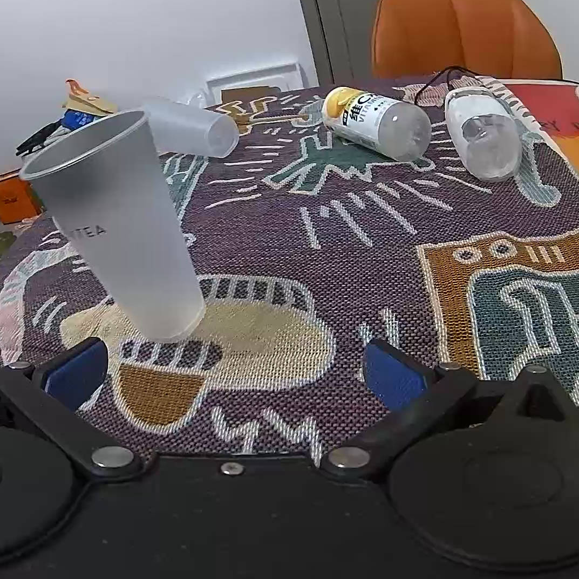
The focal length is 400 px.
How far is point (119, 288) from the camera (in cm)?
24.5
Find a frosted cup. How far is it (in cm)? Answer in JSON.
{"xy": [101, 184], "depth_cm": 19.9}
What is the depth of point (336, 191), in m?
0.372
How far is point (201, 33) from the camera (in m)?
1.708
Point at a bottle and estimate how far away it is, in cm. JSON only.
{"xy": [392, 128], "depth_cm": 36.2}
